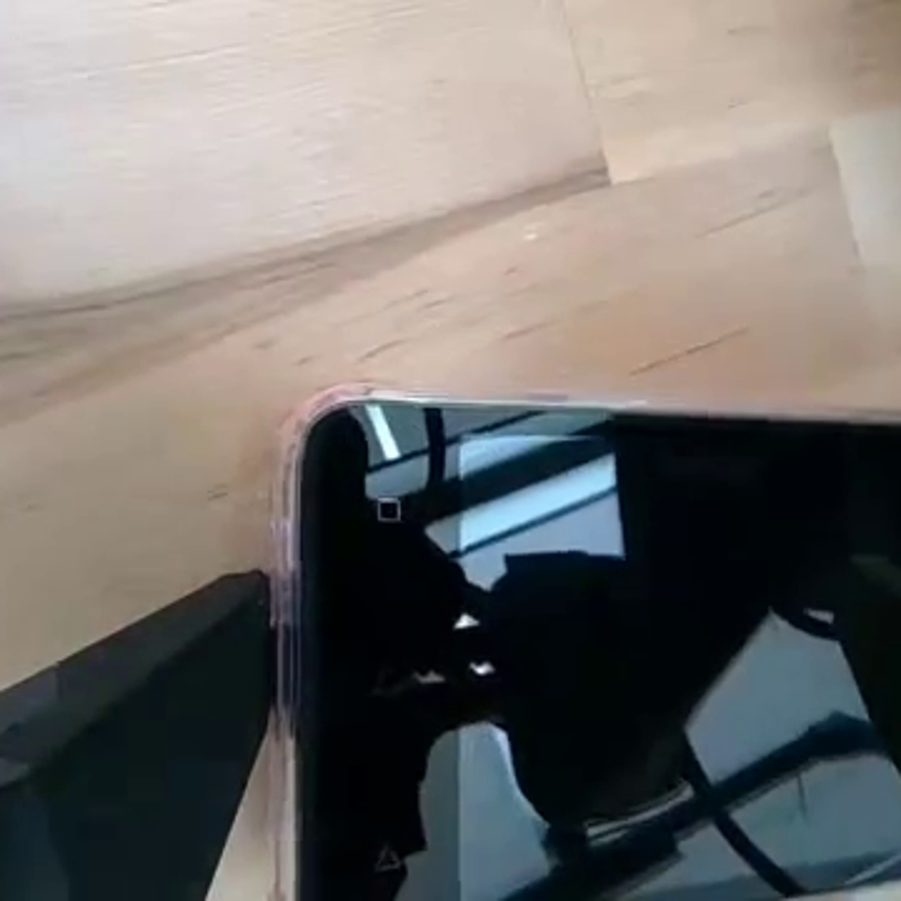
how far to the glossy dark pink-edged slab seen at [689, 654] from the fingertips
Give it in metres. Format: JSON
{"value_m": 0.024}

